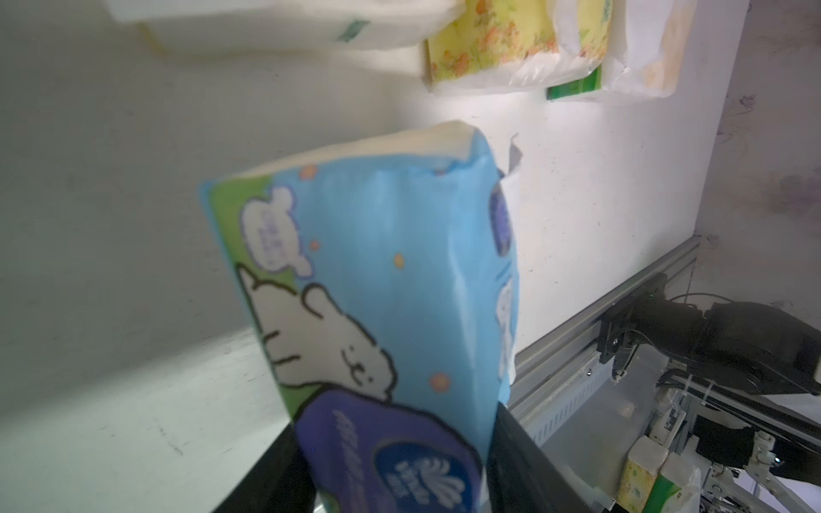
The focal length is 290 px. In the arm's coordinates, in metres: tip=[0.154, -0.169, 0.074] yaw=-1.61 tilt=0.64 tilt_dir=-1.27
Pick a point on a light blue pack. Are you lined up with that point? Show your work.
Light blue pack: pixel (380, 201)
Where the gripper would land if lowered straight down: (331, 328)
Offset right in the picture: about -0.018 m (as if seen from straight overhead; perspective puts the point's pixel right of the landing spot)
Offset up in the picture: about 0.068 m
Picture right, in the arm's axes = (cos(yaw), sin(yaw)) = (cos(-1.61), sin(-1.61)) = (-0.039, -0.999)
Picture up, in the arm's axes = (-sin(yaw), cos(yaw)) = (0.999, -0.039)
Move = offset right * picture right + offset up * picture up = -0.018 * (-0.039, -0.999) + 0.068 * (0.999, -0.039) = (0.069, 0.015) m
New position = tip + move = (0.154, -0.169) + (0.069, 0.015) = (0.223, -0.154) m
Distance to move = sqrt(0.069^2 + 0.015^2) = 0.071 m
Lined up (within 0.02 m)? 0.071 >= 0.02, so no
